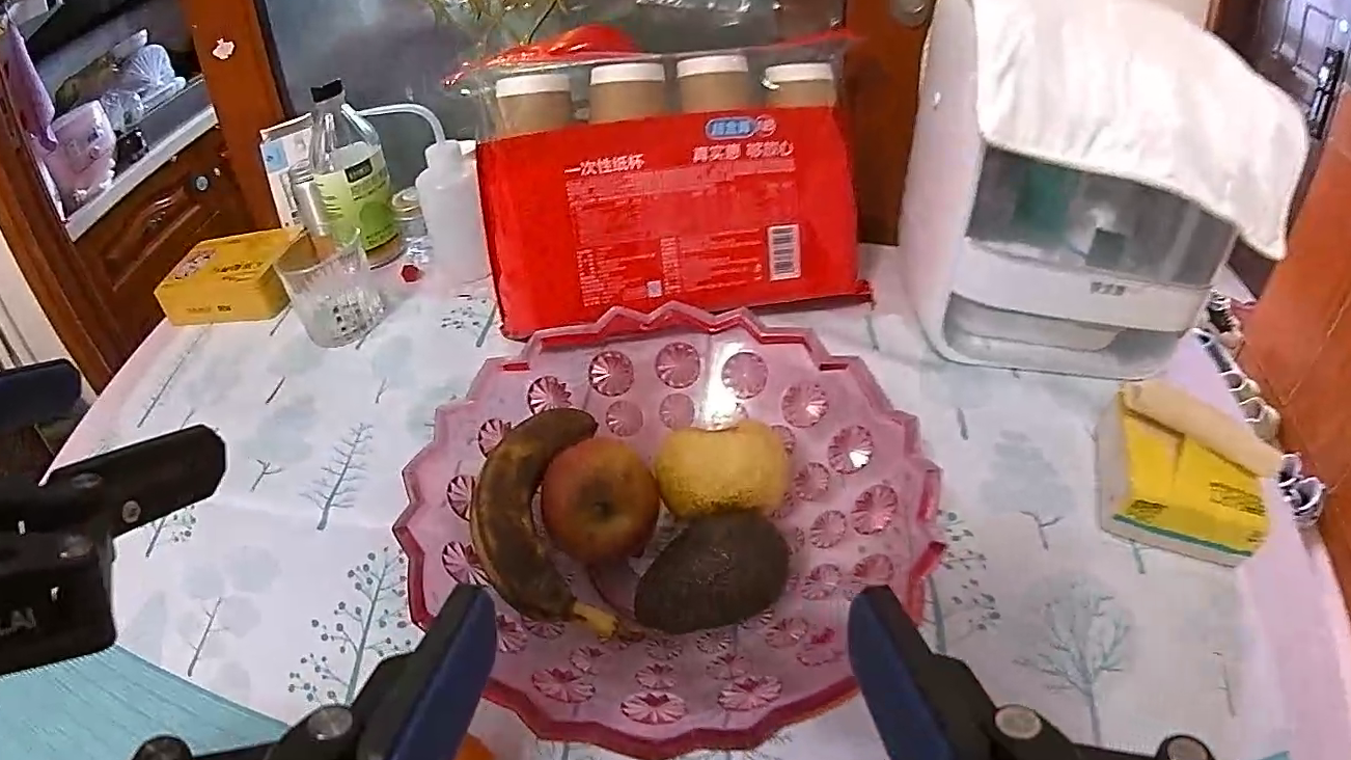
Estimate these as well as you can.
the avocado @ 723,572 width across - 5.5 cm
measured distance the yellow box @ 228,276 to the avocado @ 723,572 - 57.2 cm
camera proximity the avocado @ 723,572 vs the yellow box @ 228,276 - the avocado
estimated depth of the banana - 30.2 cm
